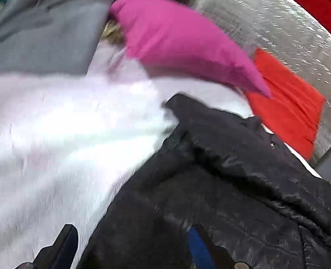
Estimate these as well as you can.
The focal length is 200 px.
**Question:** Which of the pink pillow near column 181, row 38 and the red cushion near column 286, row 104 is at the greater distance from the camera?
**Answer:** Of the pink pillow near column 181, row 38 and the red cushion near column 286, row 104, the one farther from the camera is the red cushion.

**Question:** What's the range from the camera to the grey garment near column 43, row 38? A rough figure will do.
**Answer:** The distance between the lens and the grey garment near column 43, row 38 is 340 mm.

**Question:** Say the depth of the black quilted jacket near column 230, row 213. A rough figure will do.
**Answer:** From the lens, the black quilted jacket near column 230, row 213 is about 196 mm away.

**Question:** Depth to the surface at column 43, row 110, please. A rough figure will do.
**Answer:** The z-distance from the camera to the surface at column 43, row 110 is 257 mm.

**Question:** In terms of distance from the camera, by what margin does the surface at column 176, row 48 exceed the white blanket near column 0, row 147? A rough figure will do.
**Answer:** In this image, the surface at column 176, row 48 is behind the white blanket near column 0, row 147 by roughly 180 mm.

